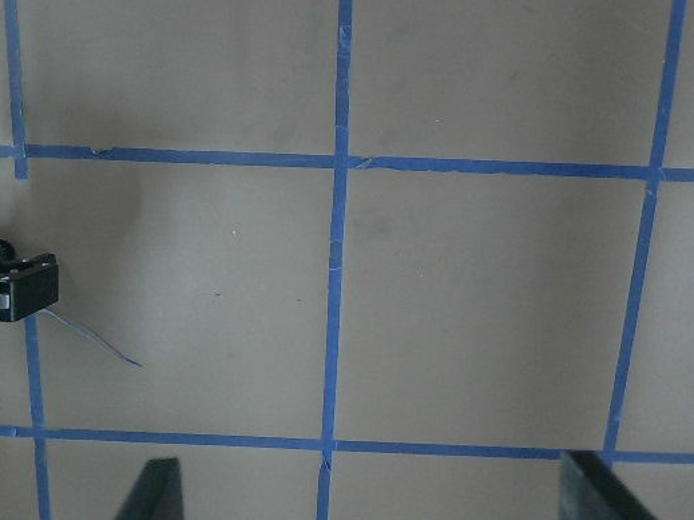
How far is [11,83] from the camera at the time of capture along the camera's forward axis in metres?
0.45

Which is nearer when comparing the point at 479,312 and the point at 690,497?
the point at 479,312

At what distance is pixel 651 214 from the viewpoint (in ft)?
1.60

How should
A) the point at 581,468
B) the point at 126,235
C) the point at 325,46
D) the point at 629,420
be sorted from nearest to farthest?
the point at 581,468
the point at 325,46
the point at 126,235
the point at 629,420

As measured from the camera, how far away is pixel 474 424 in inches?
20.86

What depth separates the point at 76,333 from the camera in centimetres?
50.2

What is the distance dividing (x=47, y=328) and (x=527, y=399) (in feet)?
1.31

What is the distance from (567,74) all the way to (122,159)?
13.35 inches

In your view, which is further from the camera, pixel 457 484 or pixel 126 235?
pixel 457 484

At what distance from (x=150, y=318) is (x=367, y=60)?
265mm

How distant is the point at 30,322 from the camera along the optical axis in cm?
49.9

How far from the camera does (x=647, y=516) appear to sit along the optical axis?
0.387 ft

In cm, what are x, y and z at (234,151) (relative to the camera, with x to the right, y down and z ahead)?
(-8.5, -8.2, 46.8)

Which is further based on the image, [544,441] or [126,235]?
[544,441]

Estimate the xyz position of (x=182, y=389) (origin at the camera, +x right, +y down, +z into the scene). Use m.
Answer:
(-0.137, 0.108, 0.516)

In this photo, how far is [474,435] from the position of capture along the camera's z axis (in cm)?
53.2

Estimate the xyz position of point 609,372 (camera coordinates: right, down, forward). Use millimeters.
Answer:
(214, 92, 521)

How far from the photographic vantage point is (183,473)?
0.54 meters

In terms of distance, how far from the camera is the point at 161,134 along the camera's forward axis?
46.4 cm

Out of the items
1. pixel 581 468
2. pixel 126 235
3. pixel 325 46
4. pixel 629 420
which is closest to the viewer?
pixel 581 468

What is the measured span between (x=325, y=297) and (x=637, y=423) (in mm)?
282

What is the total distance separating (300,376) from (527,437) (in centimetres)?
19.9

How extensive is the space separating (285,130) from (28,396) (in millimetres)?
310
